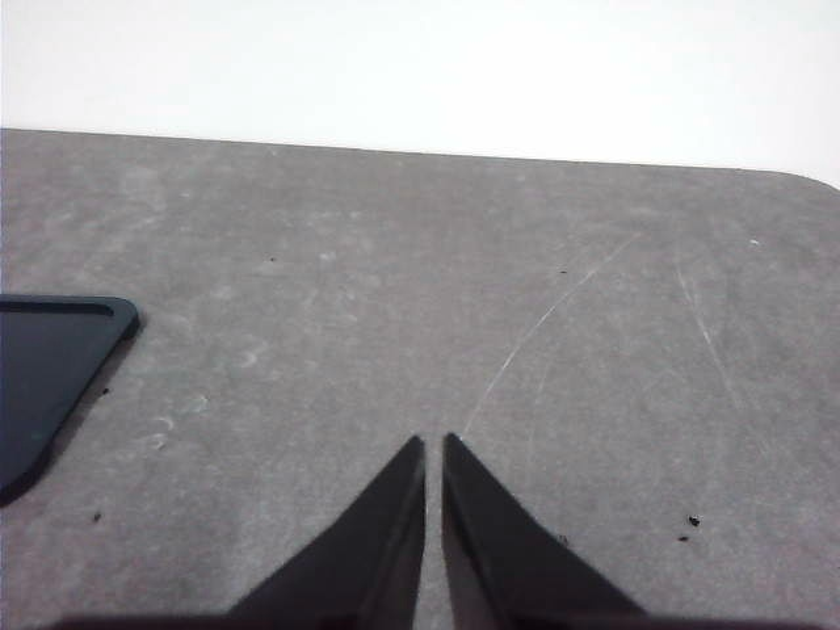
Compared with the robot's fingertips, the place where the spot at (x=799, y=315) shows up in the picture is higher.
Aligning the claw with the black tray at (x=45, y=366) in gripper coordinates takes 20.9 centimeters left and 7.1 centimeters down.
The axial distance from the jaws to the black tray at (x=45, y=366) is 18.5 centimeters.
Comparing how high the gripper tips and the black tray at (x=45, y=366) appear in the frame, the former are lower.
